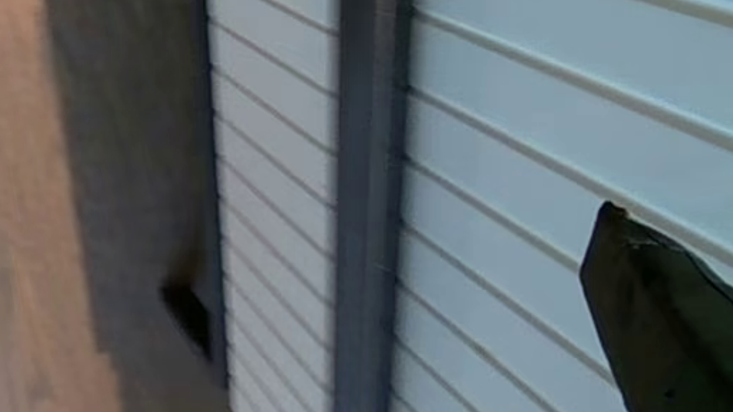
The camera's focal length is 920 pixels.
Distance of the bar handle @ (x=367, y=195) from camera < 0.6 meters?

Yep.

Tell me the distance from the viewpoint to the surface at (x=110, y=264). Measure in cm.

54.7 centimeters.

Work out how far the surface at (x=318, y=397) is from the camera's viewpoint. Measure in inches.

14.9 inches.

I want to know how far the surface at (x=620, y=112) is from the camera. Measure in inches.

8.2 inches.

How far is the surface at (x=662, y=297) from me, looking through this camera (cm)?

12.1 centimeters.

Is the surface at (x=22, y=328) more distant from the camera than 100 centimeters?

Nope.

